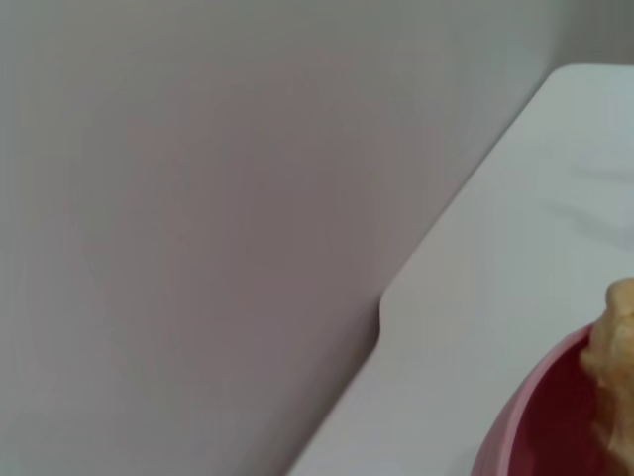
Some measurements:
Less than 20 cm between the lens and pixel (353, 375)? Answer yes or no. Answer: No
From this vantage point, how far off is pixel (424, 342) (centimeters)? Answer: 41.6
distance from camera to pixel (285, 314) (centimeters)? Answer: 37.4
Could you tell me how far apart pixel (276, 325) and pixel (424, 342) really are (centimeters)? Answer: 11.1
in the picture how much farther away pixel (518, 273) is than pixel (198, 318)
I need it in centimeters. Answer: 12.7
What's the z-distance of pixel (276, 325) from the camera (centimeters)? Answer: 36.9
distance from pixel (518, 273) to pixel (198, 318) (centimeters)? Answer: 24.6
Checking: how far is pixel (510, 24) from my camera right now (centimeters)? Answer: 53.5
